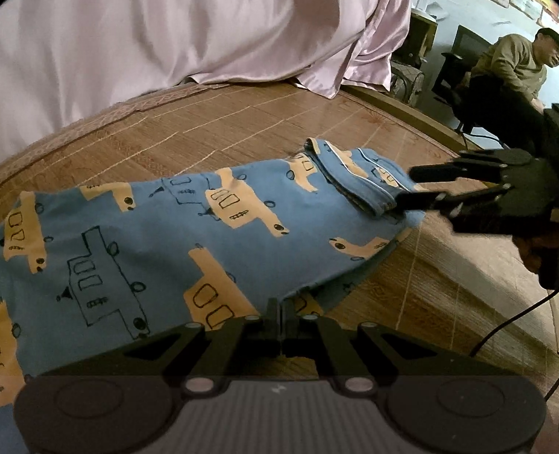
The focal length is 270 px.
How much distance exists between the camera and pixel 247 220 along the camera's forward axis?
22.0 cm

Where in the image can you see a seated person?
(514, 66)

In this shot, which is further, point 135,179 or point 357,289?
point 135,179

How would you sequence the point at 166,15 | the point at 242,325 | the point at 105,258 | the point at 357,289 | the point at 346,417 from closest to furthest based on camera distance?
the point at 346,417 → the point at 242,325 → the point at 105,258 → the point at 357,289 → the point at 166,15

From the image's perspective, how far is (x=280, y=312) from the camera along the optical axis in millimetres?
114

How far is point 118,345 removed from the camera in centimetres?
12.3

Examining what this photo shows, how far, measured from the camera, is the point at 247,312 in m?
0.159

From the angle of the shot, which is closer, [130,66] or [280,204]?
[280,204]

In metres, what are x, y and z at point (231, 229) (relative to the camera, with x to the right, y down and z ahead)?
(-0.037, 0.002, 0.207)

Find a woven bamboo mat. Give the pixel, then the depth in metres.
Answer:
[210, 117], 0.357 metres

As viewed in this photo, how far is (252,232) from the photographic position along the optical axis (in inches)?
8.29

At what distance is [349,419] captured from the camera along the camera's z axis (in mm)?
44

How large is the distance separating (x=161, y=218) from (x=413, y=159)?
42.2 centimetres

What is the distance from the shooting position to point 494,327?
0.189 metres

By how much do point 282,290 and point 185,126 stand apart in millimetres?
260

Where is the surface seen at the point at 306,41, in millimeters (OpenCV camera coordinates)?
(56, -380, 453)

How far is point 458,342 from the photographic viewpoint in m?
0.171

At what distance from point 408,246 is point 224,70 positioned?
46.4cm

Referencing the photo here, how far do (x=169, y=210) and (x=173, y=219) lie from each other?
12 millimetres

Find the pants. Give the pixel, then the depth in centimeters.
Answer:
[158, 235], 18.4 centimeters

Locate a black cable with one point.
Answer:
(506, 323)
